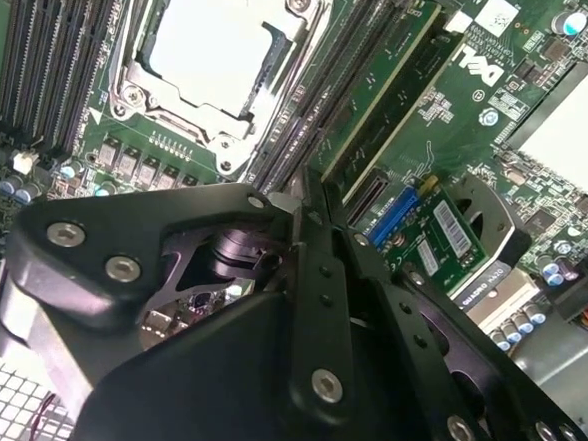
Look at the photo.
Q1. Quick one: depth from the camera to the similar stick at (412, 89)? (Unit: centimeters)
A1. Roughly 15.3 cm.

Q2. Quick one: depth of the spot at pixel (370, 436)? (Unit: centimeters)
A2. Roughly 6.7 cm.

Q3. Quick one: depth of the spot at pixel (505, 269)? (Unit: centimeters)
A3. Roughly 13.8 cm.

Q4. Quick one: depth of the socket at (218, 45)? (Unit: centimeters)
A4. Roughly 16.1 cm.

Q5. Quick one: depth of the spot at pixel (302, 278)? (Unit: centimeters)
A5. Roughly 9.0 cm.

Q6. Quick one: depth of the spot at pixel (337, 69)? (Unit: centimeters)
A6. Roughly 16.9 cm.

